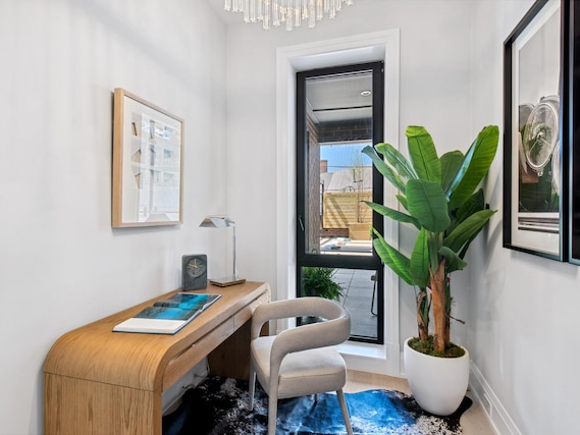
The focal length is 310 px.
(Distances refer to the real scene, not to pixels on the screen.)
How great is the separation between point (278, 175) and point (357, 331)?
4.97ft

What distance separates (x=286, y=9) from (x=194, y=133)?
1.06 metres

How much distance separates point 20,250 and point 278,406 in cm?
165

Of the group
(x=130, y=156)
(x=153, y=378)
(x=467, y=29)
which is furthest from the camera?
(x=467, y=29)

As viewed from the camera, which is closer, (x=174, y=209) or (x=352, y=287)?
(x=174, y=209)

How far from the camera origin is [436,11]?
233cm

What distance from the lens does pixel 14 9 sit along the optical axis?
42.7 inches

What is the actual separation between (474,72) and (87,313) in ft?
9.08

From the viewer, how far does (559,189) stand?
1.20 m

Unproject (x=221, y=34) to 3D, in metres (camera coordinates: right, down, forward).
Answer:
(-0.59, -1.58, 2.67)

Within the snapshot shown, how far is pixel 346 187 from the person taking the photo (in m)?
2.74

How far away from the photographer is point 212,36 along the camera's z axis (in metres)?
2.52

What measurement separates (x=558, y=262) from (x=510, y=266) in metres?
0.43

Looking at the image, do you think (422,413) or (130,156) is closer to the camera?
(130,156)

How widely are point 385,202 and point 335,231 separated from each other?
0.54 metres

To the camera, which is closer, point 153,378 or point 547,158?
point 153,378

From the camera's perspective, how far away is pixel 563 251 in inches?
45.7

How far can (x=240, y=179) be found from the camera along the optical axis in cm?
272

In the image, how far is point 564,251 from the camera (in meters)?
1.16

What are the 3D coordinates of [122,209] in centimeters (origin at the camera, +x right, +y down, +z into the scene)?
(-84, -4, 153)

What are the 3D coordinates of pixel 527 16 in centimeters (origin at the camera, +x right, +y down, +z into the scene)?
(107, -91, 145)

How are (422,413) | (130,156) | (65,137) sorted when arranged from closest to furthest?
(65,137)
(130,156)
(422,413)

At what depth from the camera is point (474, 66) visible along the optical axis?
223 cm
